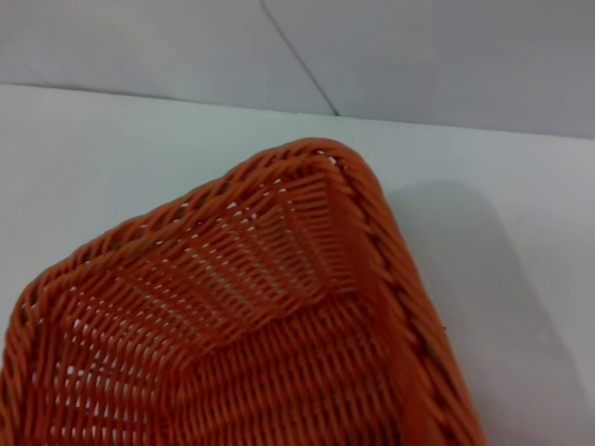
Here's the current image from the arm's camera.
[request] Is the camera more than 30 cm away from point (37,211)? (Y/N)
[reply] Y
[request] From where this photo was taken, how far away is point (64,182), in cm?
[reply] ~49.1 cm
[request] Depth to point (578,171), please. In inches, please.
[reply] ~11.4 in
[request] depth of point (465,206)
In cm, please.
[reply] ~30.9 cm
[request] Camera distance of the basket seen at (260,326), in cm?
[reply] ~31.8 cm
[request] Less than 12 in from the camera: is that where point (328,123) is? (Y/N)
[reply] N
